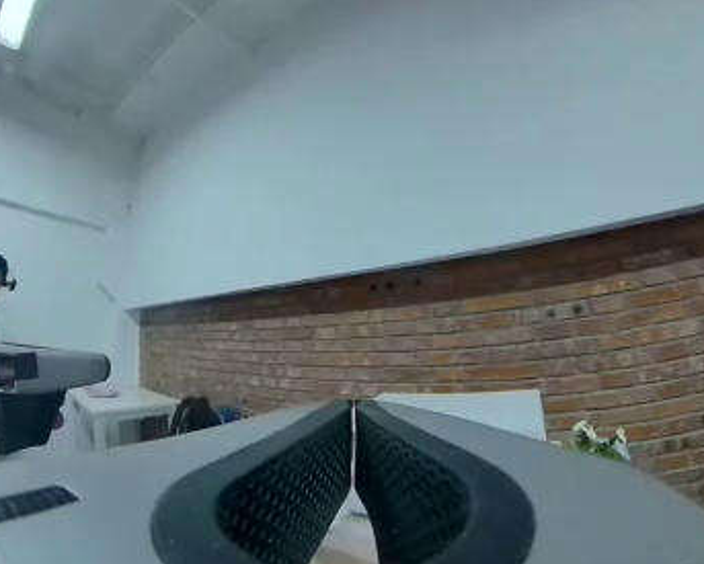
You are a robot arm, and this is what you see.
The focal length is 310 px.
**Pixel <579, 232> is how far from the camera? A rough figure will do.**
0.81 meters

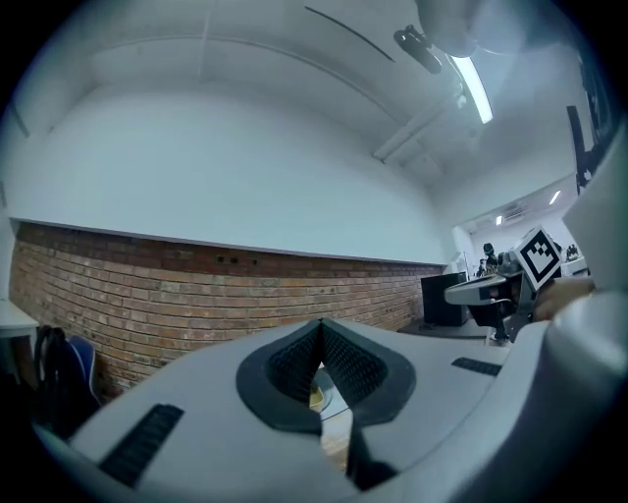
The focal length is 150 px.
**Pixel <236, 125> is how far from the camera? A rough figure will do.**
0.87 meters

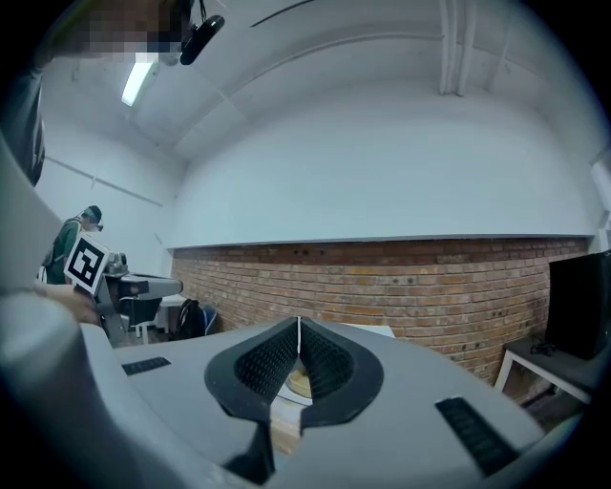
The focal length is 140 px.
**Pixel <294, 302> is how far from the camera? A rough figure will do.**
0.96 meters

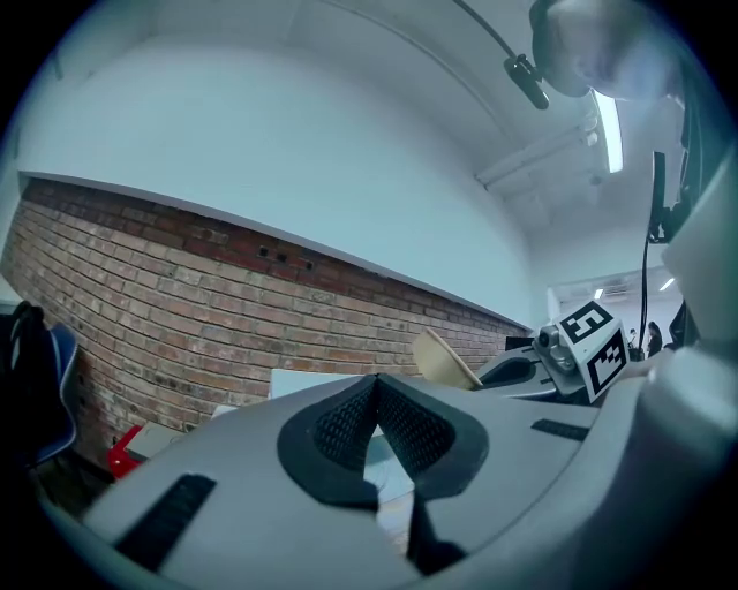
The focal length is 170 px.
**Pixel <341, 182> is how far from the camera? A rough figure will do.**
0.69 meters

